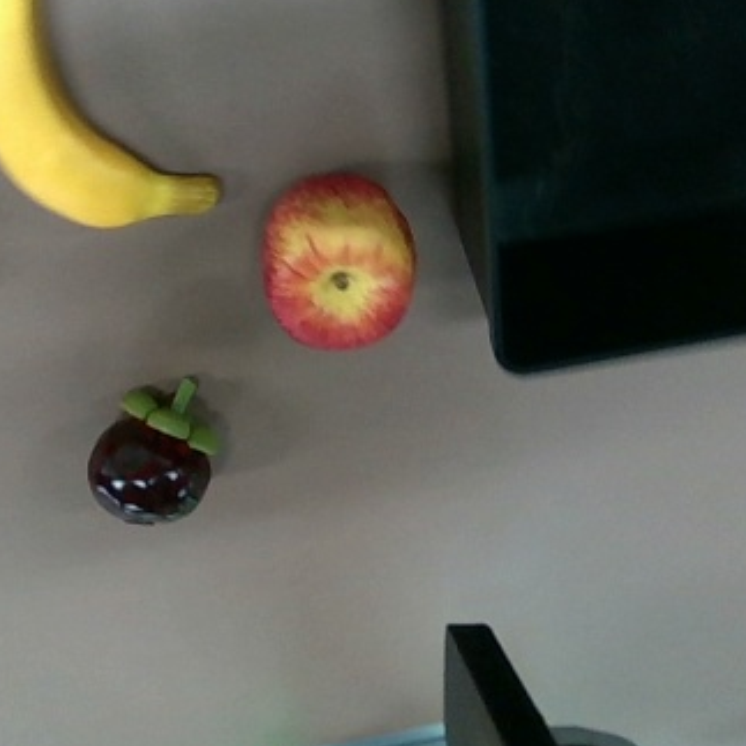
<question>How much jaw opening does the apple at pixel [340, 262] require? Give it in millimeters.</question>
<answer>Somewhere near 64 mm.</answer>
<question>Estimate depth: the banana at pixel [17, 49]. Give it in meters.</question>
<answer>0.355 m.</answer>
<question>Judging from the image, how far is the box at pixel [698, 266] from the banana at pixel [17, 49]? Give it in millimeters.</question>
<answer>About 303 mm, straight-line.</answer>
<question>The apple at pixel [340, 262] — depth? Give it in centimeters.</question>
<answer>About 36.9 cm from the camera.</answer>
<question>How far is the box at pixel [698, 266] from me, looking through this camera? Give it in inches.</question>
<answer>Looks like 15.3 in.</answer>
